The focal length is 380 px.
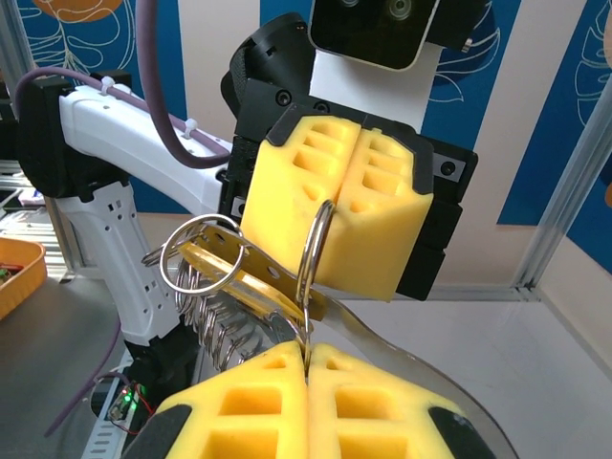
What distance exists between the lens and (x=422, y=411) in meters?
0.062

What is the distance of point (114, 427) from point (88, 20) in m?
0.601

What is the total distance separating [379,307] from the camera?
759 mm

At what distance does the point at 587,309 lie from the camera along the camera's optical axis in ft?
2.459

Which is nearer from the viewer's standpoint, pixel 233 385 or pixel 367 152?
pixel 233 385

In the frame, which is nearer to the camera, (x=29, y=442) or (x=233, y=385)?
(x=233, y=385)

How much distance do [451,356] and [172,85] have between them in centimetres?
67.5

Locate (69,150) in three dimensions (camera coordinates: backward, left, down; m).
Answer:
(-0.344, 0.217, -0.073)

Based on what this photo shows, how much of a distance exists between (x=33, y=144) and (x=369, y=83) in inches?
12.95

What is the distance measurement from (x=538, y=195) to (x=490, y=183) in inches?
4.54

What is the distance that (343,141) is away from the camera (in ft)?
0.376

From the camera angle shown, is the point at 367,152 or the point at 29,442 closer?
the point at 367,152

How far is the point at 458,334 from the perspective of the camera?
0.716 m

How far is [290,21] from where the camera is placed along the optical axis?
215 millimetres

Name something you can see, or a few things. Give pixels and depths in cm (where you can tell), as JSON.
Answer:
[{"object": "flat yellow-tinted key", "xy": [255, 285], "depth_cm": 11.1}, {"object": "keyring", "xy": [314, 258]}]

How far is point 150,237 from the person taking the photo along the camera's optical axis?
2.556ft

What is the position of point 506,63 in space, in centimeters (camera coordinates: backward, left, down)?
(-64.1, -34.8, -28.6)

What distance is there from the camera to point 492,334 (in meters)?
0.721
